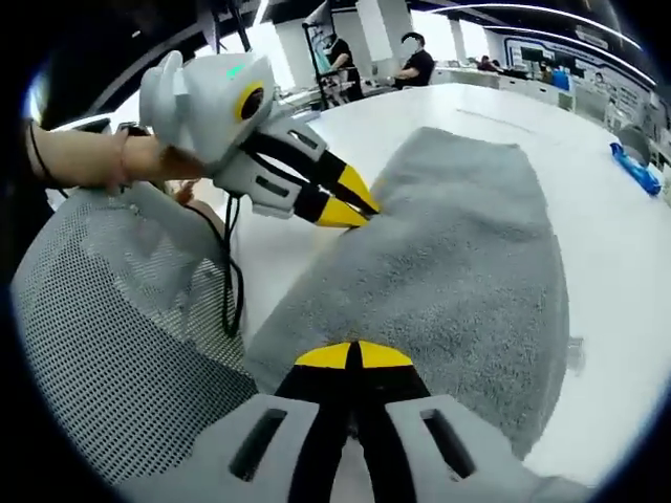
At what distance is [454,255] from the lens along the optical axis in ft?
0.495

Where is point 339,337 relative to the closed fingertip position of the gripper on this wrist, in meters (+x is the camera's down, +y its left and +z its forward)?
(0.003, 0.017, 0.002)

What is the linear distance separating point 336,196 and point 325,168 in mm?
28

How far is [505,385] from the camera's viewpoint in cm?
8.0

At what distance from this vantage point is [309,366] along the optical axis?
8.0 cm

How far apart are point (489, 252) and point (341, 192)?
13.0 centimetres

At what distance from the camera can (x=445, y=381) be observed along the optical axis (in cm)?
9.3

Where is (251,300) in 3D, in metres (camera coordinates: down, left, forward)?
(0.049, 0.085, 0.176)

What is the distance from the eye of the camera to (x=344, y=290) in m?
0.150

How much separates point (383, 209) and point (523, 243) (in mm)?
129

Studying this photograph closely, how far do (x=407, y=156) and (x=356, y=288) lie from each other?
0.184m

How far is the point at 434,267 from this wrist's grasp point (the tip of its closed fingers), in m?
0.067

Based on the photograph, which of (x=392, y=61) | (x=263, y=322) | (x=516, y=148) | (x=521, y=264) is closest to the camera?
(x=521, y=264)

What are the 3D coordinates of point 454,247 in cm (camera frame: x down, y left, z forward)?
(0.3, -8.0, 15.4)

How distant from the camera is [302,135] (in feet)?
0.553

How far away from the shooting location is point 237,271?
200 millimetres

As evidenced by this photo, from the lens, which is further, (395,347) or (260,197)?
(260,197)

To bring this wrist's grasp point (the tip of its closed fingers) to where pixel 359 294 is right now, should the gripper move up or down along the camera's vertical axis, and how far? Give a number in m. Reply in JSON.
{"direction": "up", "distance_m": 0.021}

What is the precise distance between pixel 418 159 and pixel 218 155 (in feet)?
0.712

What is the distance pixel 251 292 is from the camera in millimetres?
182

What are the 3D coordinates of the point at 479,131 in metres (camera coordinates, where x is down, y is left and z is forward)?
(-0.208, -0.242, 0.317)

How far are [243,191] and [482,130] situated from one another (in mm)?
410

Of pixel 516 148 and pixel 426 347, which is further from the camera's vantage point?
pixel 516 148

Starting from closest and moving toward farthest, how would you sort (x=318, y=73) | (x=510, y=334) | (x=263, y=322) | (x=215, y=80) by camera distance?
(x=215, y=80)
(x=510, y=334)
(x=263, y=322)
(x=318, y=73)

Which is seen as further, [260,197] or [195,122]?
[260,197]

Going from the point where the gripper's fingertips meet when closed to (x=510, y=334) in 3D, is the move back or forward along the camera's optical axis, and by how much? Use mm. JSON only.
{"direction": "back", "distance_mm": 30}

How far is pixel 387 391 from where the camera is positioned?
0.064 meters
